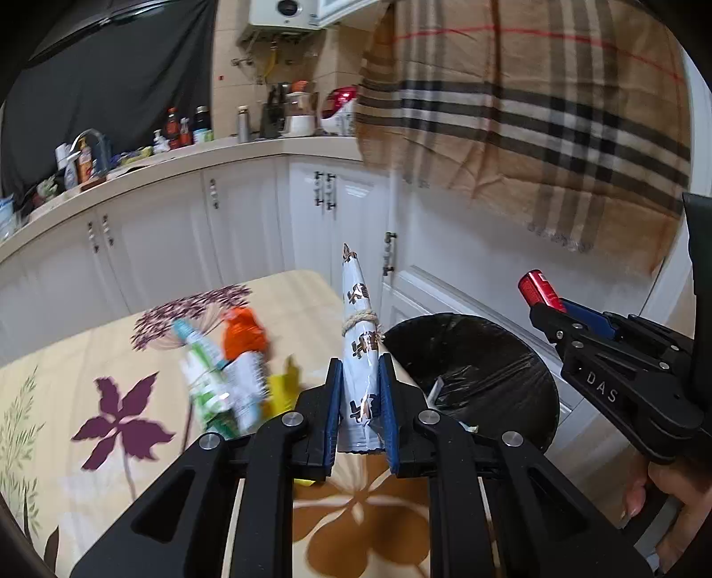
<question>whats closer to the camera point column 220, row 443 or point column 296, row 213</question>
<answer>point column 220, row 443</answer>
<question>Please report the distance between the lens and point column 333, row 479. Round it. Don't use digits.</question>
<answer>fifteen centimetres</answer>
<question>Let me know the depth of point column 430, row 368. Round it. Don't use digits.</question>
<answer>forty-four centimetres</answer>
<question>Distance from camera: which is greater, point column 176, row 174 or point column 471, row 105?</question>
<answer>point column 176, row 174</answer>
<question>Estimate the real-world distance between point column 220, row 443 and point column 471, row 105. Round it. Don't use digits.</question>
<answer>forty-seven centimetres</answer>
